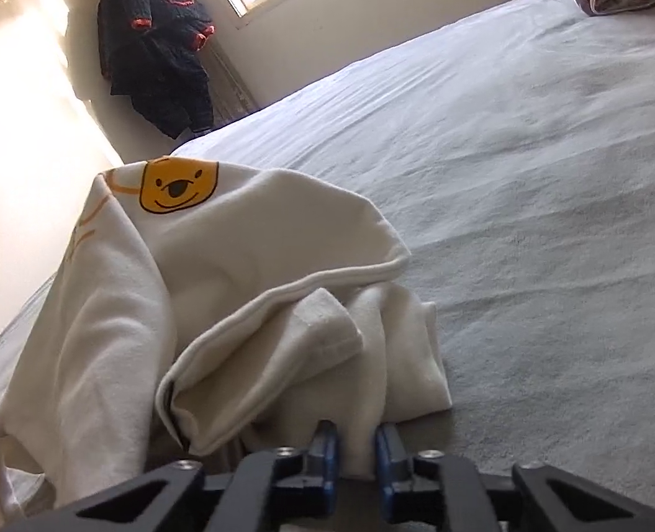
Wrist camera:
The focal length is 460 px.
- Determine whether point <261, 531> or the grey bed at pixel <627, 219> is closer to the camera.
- Point <261, 531>
